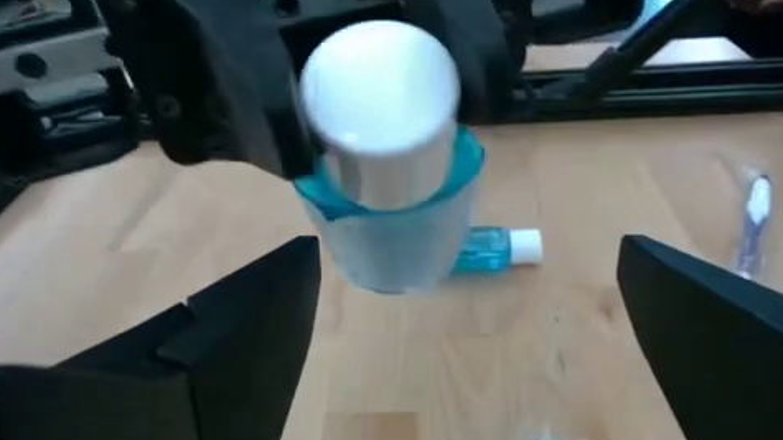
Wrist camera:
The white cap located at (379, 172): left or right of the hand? left
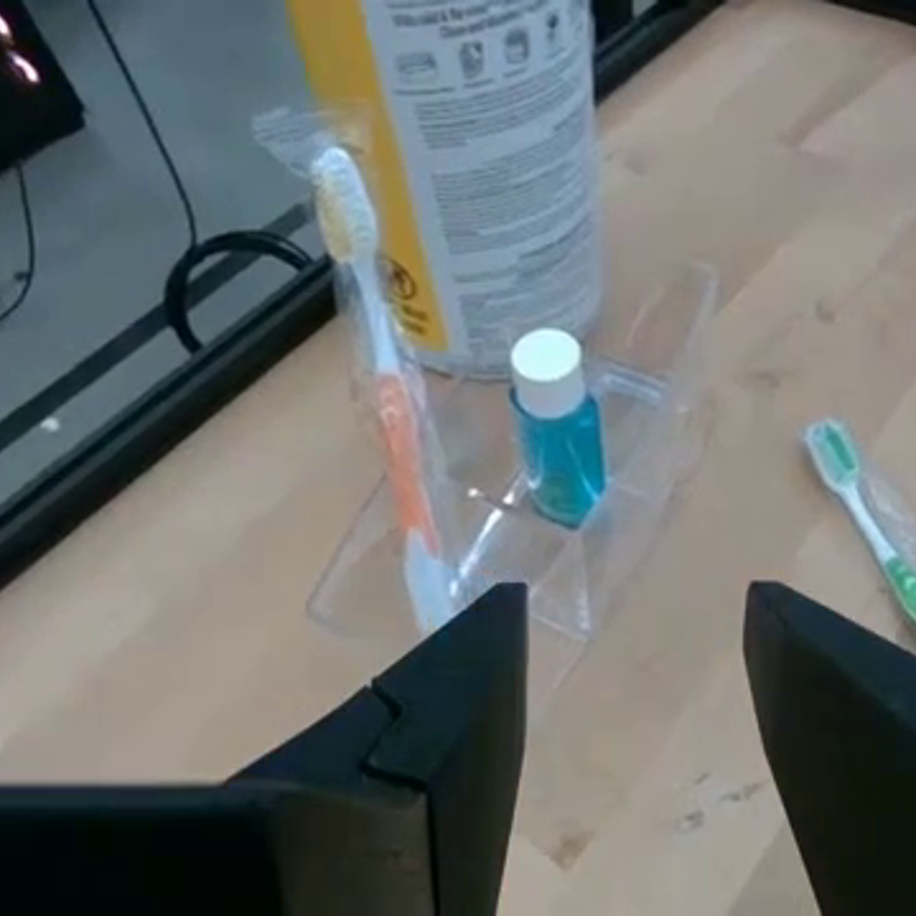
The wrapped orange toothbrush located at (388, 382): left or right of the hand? left
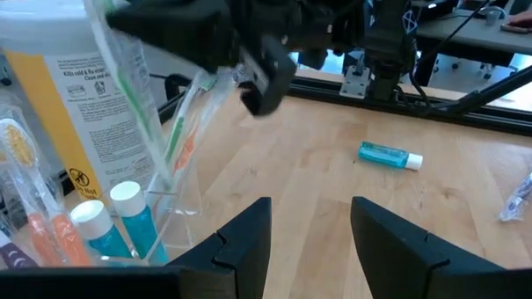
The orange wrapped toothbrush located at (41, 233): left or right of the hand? left
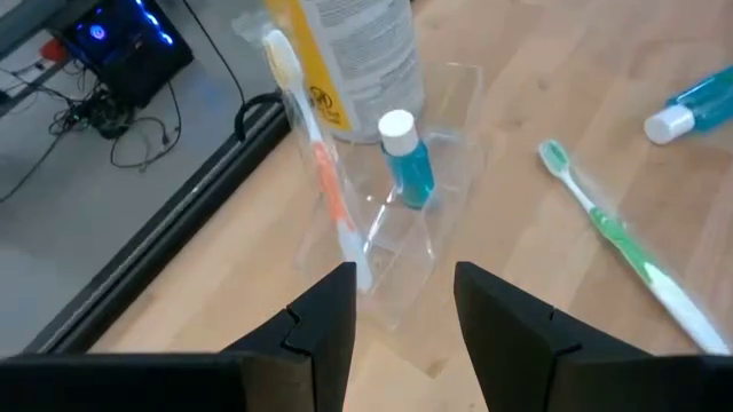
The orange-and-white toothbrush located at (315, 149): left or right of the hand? left
